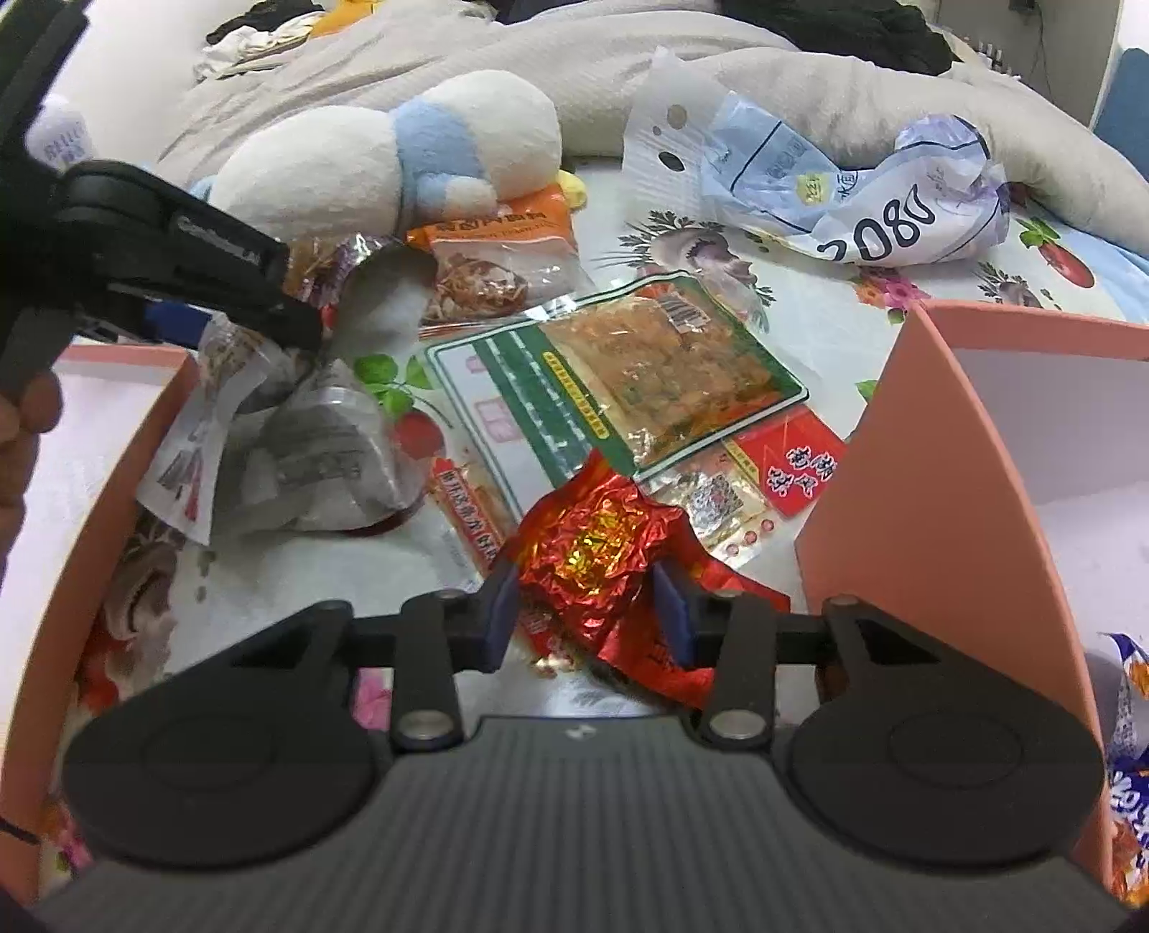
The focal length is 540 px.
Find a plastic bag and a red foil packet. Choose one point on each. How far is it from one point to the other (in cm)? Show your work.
Plastic bag: at (321, 464), depth: about 19.8 cm
Red foil packet: at (584, 549), depth: about 17.2 cm
Offset in the image plane: about 10.9 cm
Depth offset = 19.8 - 17.2 = 2.6 cm
Straight-line distance = sqrt(offset in the image plane^2 + depth offset^2) = sqrt(10.9^2 + 2.6^2) = 11.2 cm
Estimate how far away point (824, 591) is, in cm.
16.8
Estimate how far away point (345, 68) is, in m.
0.515
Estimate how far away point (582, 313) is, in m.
0.251
